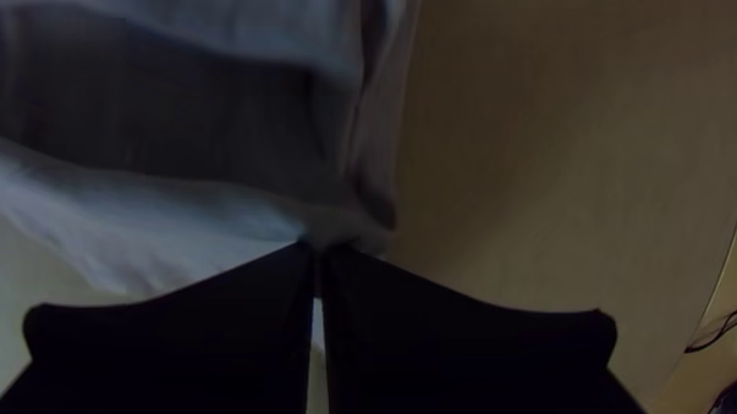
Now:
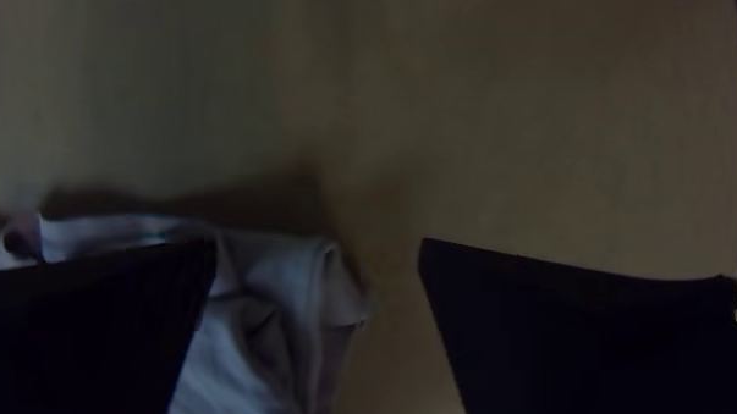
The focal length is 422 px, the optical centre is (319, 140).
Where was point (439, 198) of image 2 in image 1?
out of view
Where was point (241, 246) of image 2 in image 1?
out of view
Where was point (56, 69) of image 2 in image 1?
out of view
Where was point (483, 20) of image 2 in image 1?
out of view
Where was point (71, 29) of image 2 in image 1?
out of view
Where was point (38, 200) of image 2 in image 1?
out of view
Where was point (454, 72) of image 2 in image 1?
out of view
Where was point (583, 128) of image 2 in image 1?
out of view
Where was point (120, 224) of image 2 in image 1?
out of view
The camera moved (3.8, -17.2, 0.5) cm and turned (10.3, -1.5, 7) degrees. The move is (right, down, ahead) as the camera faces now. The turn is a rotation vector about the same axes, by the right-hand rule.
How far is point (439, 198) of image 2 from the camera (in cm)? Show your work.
Match in image 1: out of view, so can't triangulate
Depth ≈ 17.9 cm
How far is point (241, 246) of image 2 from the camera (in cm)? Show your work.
Match in image 1: out of view, so can't triangulate
Depth ≈ 16.5 cm
